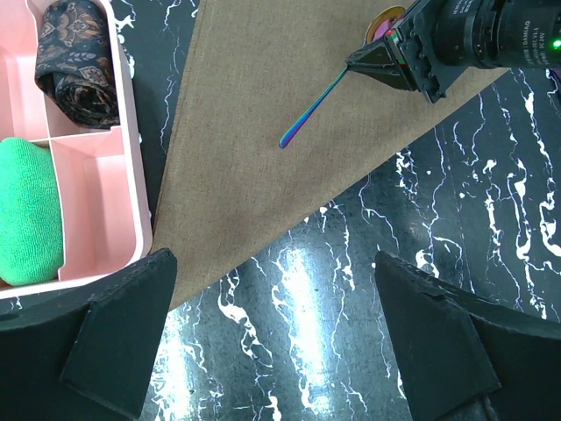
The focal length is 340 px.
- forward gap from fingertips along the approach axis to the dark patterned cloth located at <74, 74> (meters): 0.171
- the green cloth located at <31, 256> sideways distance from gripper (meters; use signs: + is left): 0.184
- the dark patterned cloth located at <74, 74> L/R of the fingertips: left
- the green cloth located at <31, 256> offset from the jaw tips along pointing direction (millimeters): 55
